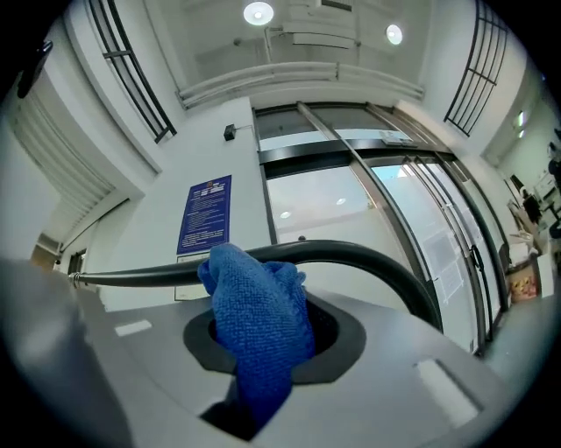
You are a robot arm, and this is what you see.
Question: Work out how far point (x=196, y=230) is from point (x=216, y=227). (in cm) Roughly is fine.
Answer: approximately 12 cm

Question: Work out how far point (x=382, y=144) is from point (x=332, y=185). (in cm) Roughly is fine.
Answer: approximately 90 cm

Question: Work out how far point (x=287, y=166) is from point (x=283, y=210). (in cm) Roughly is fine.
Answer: approximately 48 cm

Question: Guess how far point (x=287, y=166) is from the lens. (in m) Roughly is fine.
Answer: approximately 1.22 m

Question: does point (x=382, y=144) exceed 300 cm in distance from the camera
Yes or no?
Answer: no

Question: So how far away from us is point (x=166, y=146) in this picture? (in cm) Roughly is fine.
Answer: approximately 129 cm

